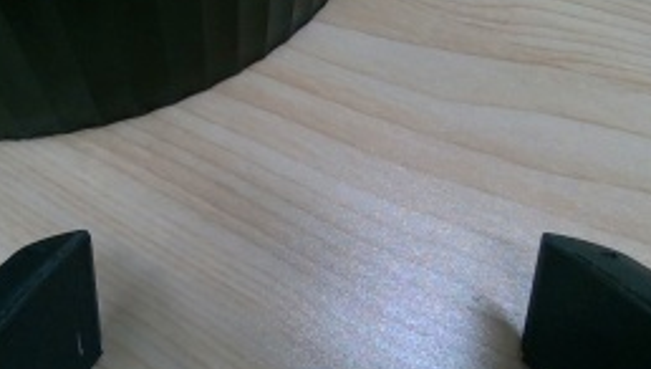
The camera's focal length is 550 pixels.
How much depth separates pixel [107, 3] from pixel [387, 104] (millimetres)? 37
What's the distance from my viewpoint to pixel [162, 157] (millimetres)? 119
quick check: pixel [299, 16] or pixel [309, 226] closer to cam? pixel [309, 226]
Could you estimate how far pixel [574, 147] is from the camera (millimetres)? 131
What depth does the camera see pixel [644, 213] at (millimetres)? 123
